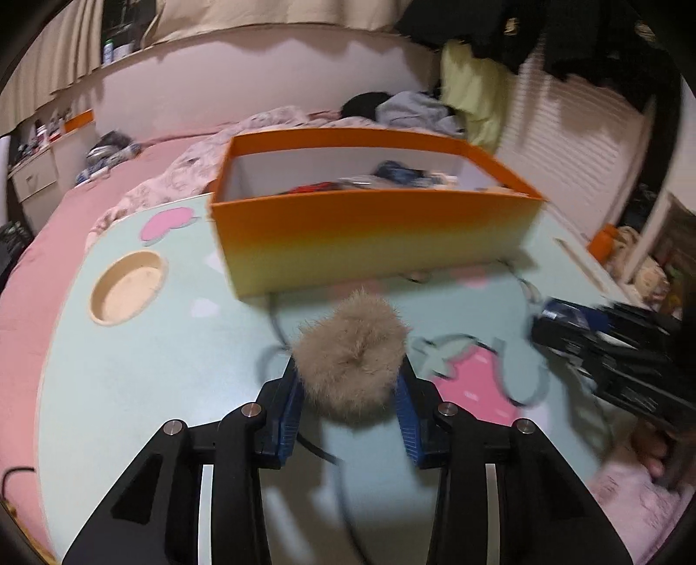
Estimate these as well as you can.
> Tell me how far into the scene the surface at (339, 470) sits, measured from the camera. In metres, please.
I'd estimate 0.097 m.
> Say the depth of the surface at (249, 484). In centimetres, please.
4.8 cm.
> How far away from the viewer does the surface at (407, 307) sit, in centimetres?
Roughly 16.2 cm from the viewpoint.
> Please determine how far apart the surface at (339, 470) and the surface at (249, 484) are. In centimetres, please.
That's roughly 6.2 cm.
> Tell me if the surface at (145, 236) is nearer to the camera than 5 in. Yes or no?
no
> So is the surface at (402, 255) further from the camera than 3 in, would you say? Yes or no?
yes
